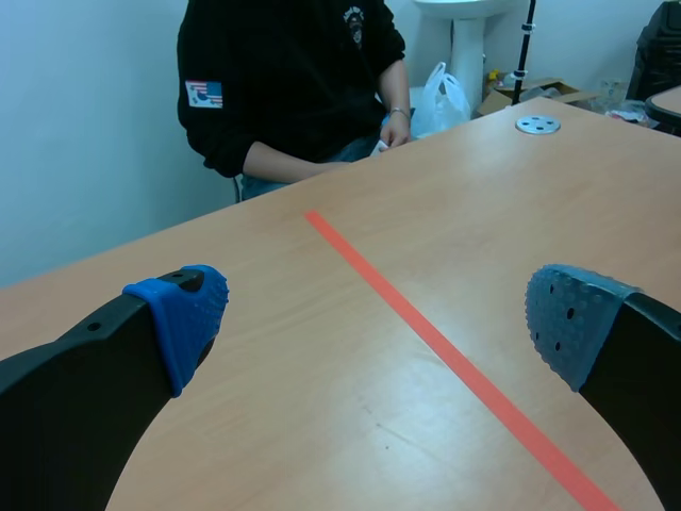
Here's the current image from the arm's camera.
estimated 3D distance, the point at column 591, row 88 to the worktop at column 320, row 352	2.82 metres
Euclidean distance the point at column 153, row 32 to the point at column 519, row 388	0.93 metres
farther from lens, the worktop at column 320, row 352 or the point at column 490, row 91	The point at column 490, row 91
